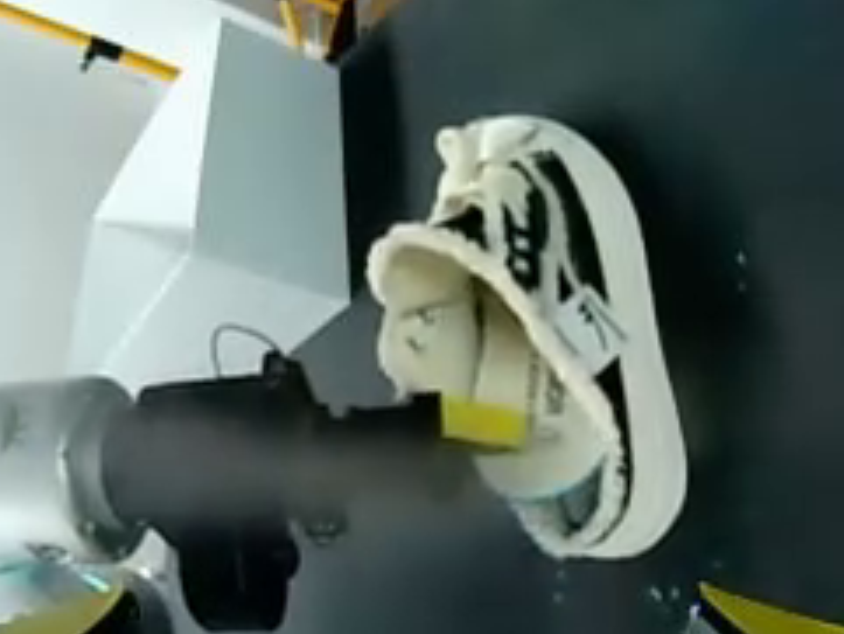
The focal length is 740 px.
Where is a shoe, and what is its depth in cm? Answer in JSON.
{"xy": [520, 299], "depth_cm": 31.3}
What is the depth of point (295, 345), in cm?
64.6
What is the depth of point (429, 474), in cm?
32.6
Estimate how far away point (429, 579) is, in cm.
44.6
